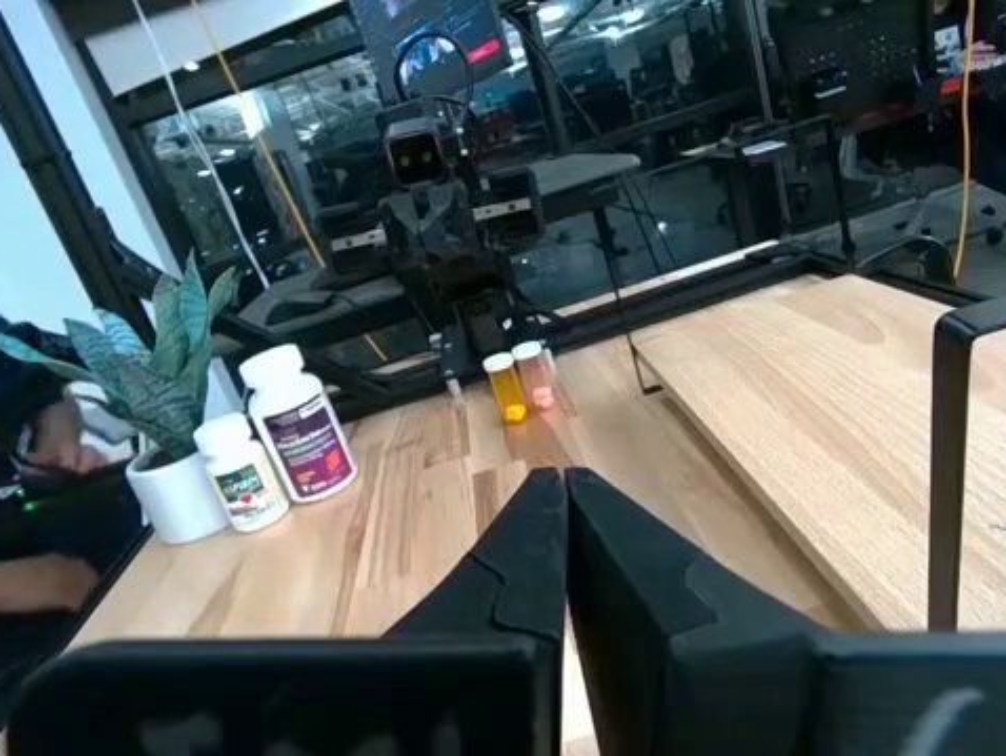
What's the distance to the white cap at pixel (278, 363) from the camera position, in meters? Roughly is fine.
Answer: 0.57 m
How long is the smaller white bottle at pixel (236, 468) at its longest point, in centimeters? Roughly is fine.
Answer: 10 cm
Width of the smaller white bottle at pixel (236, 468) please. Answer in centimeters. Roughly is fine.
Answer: 5 cm
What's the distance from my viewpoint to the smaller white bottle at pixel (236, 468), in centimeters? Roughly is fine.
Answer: 56 cm
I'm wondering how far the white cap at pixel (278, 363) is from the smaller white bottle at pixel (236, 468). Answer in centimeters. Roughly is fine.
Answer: 9 cm
